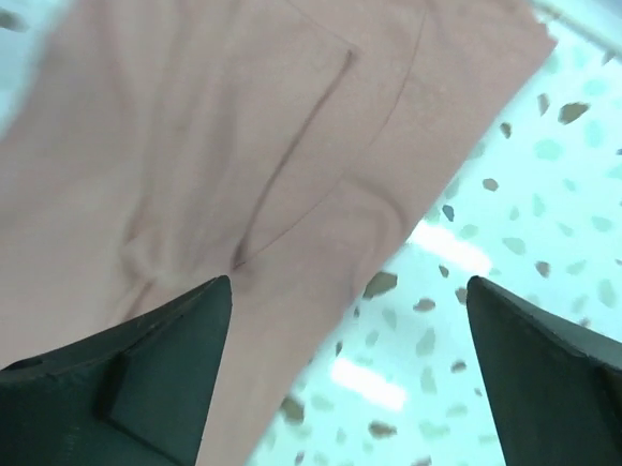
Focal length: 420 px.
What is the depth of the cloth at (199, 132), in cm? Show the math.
True size: about 24.8 cm
Edges: (58, 28), (379, 266)
Apparent size = sqrt((379 - 58)^2 + (266 - 28)^2) = 400 px
Distance = focal length * true size / apparent size = 420 * 24.8 / 400 = 26.0 cm
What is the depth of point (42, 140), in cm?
26.3
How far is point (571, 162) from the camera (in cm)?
27.7
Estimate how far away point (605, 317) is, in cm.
28.9
